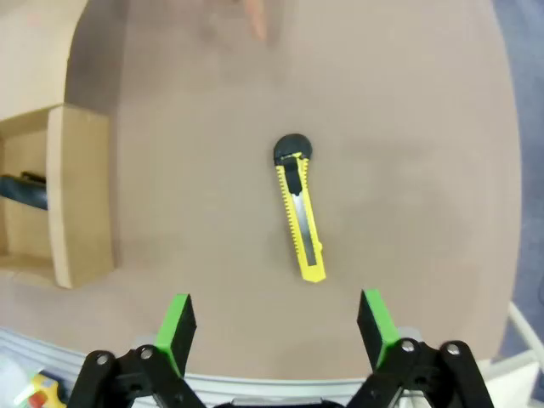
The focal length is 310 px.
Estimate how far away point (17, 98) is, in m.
0.24
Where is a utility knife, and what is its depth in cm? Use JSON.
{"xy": [299, 223], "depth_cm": 30.0}
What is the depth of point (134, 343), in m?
0.34
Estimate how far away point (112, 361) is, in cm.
9.5
